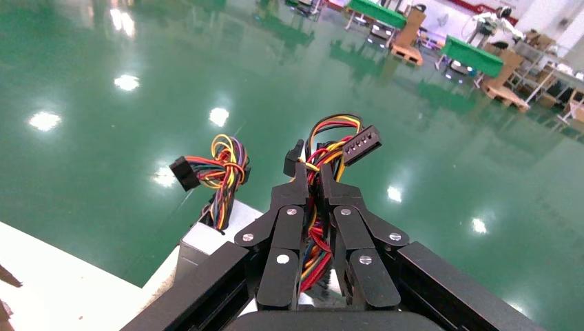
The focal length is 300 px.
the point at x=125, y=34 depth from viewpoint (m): 2.52
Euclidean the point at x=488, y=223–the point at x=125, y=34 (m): 3.31
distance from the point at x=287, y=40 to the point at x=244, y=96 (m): 1.68
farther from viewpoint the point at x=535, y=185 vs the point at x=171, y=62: point at x=535, y=185
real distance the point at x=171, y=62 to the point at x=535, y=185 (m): 3.61
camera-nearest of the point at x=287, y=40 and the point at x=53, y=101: point at x=53, y=101
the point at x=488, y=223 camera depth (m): 2.27
